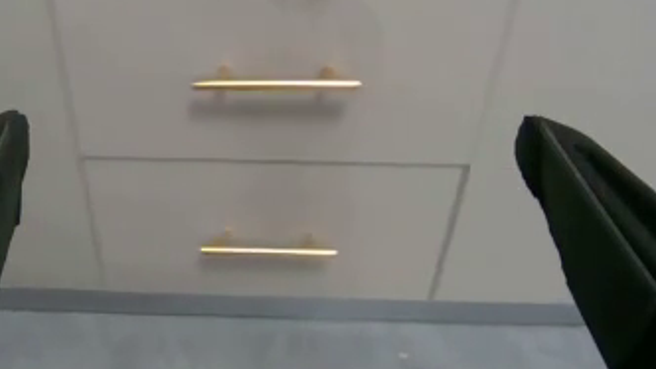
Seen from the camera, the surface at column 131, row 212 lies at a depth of 730 millimeters.
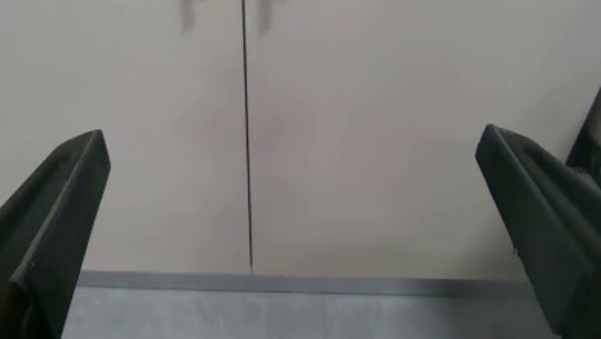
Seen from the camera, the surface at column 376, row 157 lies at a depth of 634 millimeters.
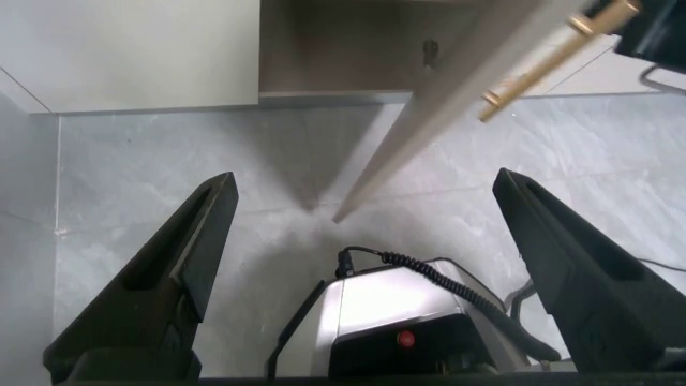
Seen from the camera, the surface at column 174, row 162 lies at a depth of 783 millimeters.
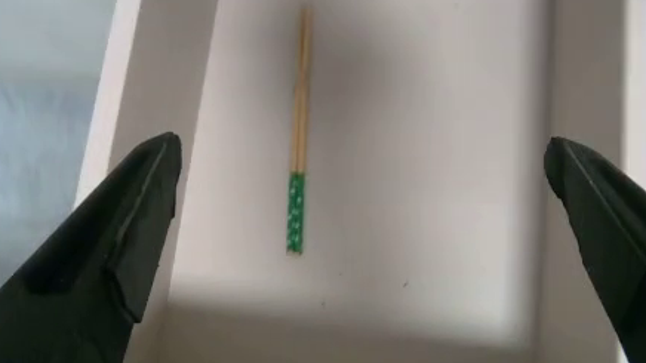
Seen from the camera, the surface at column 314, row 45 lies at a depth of 462 millimeters.
